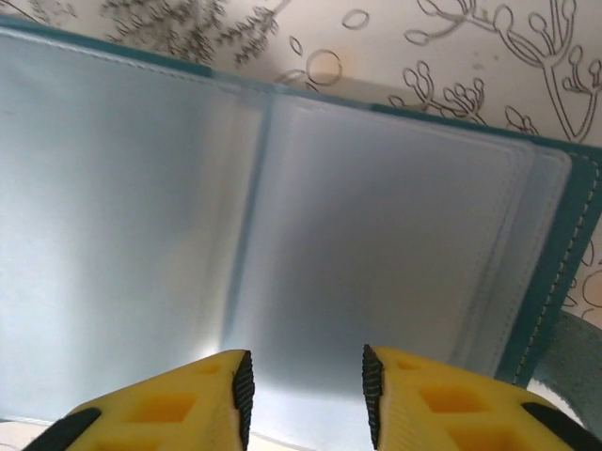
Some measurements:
| the strap z distance from camera (inches) | 3.6 |
| the strap left-right relation to gripper | right |
